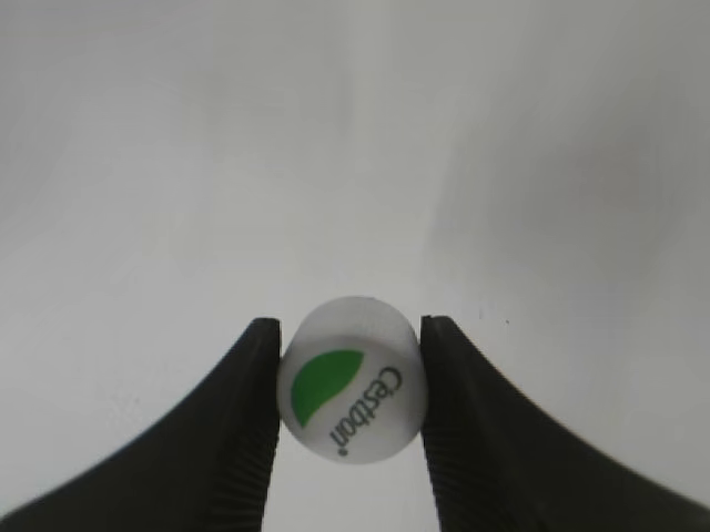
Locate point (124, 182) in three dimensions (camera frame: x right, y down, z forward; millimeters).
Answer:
(-68, -18, 160)

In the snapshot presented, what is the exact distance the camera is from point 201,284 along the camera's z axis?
16.5 centimetres

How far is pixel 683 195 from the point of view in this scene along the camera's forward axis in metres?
0.15

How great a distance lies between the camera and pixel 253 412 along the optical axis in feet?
0.29

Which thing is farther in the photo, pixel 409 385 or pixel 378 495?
pixel 378 495

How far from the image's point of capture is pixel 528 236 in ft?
0.51

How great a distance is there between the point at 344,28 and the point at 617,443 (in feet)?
0.48

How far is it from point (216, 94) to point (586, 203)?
108 millimetres

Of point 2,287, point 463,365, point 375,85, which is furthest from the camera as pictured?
point 2,287

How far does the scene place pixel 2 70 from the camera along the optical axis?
0.16m

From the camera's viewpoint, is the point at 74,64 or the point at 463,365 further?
the point at 74,64

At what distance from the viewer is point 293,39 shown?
0.15 metres

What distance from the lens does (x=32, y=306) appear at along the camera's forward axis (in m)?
0.17

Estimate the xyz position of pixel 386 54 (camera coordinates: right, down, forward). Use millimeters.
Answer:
(8, -52, 148)

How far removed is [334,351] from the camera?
0.340 ft

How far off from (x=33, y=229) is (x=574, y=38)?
164 millimetres

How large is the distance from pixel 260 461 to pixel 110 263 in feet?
0.32
